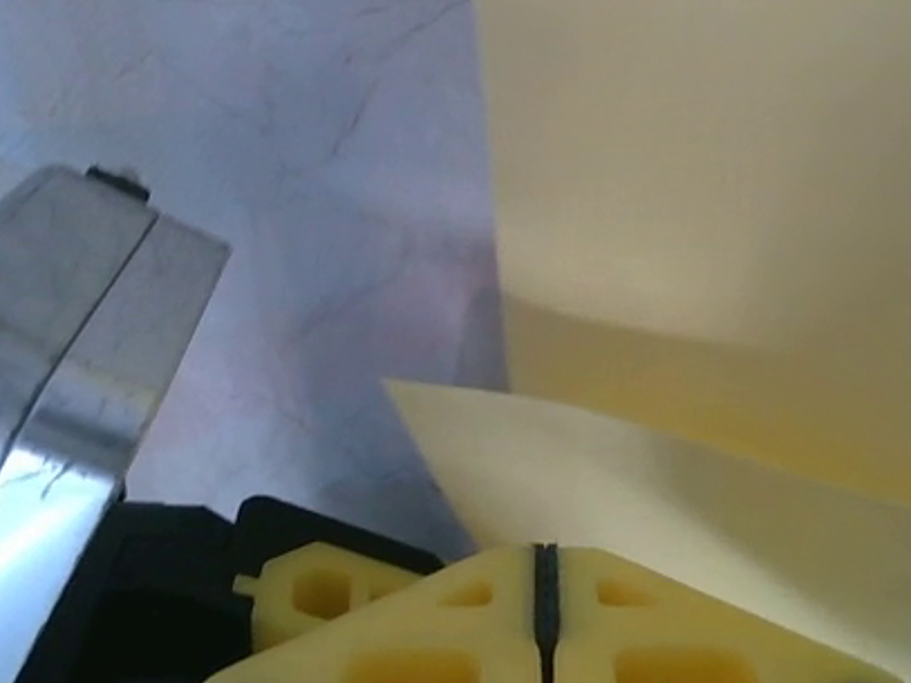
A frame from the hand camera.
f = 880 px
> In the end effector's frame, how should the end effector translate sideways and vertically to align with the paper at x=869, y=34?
The gripper should go 0.033 meters right and 0.054 meters up.
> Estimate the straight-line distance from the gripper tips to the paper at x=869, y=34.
The paper at x=869, y=34 is 0.067 meters away.
